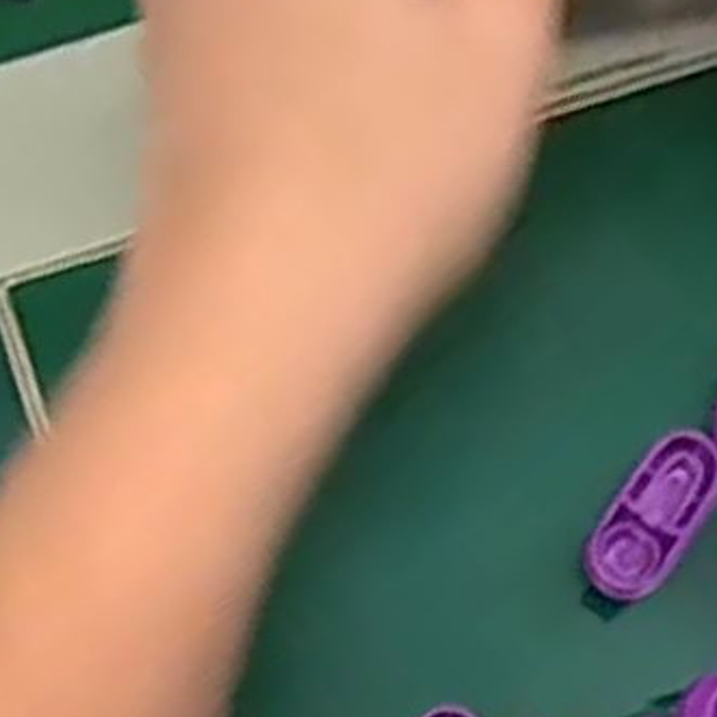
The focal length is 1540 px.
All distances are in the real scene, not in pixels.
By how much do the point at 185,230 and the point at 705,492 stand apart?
110 mm

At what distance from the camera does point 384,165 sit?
0.231 metres

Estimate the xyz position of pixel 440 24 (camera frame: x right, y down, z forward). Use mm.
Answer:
(12, -49, 235)

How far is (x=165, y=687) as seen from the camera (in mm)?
217

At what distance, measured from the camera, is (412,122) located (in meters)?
0.232

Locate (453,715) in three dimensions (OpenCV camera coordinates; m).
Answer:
(0.017, 0.063, 0.267)

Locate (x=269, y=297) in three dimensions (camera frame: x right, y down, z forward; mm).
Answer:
(-13, -9, 231)

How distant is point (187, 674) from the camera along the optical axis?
0.724ft

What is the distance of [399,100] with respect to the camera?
0.762ft

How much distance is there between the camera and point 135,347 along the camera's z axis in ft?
0.770

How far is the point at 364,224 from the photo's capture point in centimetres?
23.1

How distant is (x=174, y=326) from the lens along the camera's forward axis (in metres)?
0.234

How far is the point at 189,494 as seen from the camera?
0.737ft
